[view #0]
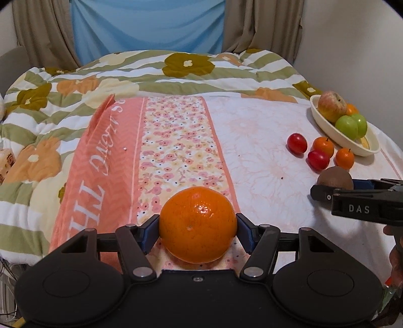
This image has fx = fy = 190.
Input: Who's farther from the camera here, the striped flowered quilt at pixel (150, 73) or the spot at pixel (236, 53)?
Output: The spot at pixel (236, 53) lies farther out.
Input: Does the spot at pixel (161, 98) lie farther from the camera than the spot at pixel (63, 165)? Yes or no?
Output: No
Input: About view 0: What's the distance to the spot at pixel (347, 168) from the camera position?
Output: The spot at pixel (347, 168) sits about 237 mm away.
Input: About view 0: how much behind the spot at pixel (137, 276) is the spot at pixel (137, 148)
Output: Looks like 186 mm.
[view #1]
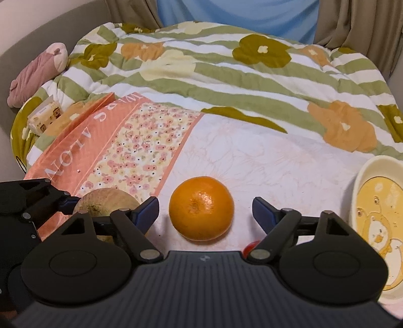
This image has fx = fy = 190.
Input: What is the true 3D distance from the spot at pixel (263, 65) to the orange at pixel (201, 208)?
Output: Roughly 680 mm in a straight line.
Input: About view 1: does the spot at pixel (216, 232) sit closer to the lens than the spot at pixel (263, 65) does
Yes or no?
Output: Yes
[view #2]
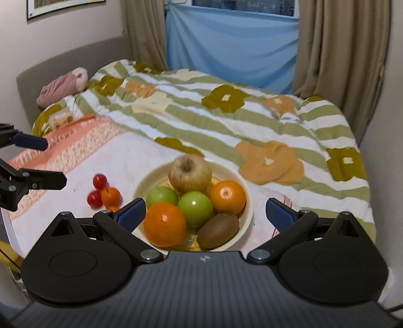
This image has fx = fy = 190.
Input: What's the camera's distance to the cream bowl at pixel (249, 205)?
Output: Approximately 279 mm.
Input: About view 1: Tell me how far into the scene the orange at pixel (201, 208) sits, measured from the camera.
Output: Somewhere near 152 mm.
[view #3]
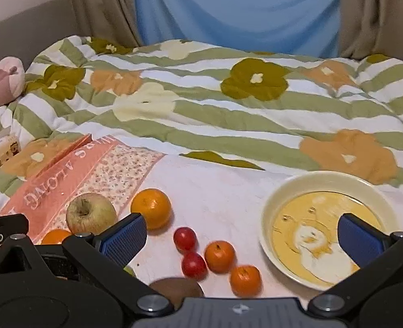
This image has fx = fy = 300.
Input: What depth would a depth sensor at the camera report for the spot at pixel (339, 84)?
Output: Roughly 1052 mm from the viewpoint.
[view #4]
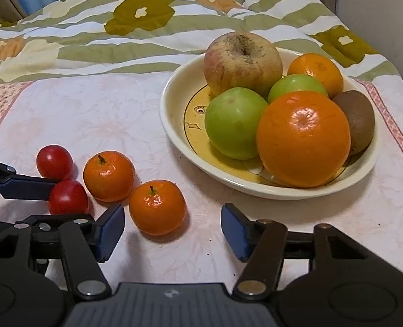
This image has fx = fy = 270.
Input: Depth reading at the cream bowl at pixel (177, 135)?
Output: About 198 mm.
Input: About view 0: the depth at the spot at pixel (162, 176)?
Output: Maybe 214 mm.
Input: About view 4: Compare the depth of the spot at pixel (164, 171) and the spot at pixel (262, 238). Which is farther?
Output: The farther one is the spot at pixel (164, 171).
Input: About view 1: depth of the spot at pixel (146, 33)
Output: Somewhere near 1008 mm.
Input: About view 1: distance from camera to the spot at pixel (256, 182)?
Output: Roughly 204 mm from the viewpoint.
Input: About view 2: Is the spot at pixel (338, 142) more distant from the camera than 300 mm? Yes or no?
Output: Yes
